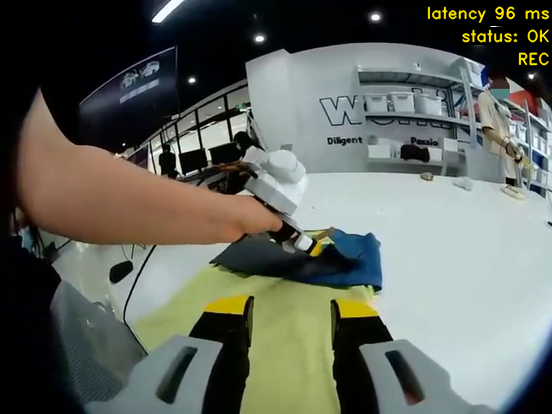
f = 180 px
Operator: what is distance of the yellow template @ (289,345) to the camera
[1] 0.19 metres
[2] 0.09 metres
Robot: 1
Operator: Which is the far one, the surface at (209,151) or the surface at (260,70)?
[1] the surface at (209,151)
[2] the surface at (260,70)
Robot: 1
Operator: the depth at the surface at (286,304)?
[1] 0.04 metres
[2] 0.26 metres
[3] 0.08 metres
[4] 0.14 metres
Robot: 2
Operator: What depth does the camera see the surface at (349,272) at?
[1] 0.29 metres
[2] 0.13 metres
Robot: 1
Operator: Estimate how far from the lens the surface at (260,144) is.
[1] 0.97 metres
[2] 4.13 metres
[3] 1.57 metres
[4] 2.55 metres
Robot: 4
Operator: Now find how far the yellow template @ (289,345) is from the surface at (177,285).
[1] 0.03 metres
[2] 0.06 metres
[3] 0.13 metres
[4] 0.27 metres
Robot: 4
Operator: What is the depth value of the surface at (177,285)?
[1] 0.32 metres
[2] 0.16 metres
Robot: 1
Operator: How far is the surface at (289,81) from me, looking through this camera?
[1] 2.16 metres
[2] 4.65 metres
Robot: 1
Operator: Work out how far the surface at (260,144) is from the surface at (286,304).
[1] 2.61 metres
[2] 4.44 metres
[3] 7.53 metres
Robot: 1
